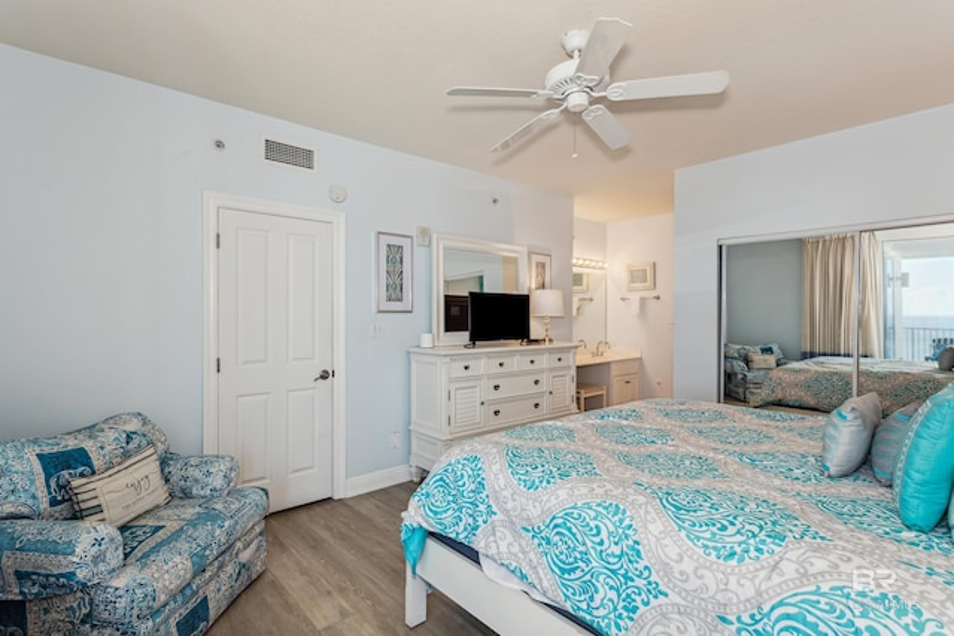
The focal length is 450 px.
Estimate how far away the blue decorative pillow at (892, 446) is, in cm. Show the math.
Endpoints: (916, 401), (883, 486)
Physical size ≈ 30.5 cm
Size in pixels = sqrt((916 - 883)^2 + (486 - 401)^2) = 91 px
Distance from the camera = focal length * physical size / size in pixels = 450 * 30.5 / 91 = 150.8 cm
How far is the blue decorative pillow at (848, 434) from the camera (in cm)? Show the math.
Endpoints: (867, 393), (835, 477)
Physical size ≈ 31.3 cm
Size in pixels = sqrt((867 - 835)^2 + (477 - 393)^2) = 90 px
Distance from the camera = focal length * physical size / size in pixels = 450 * 31.3 / 90 = 156.5 cm
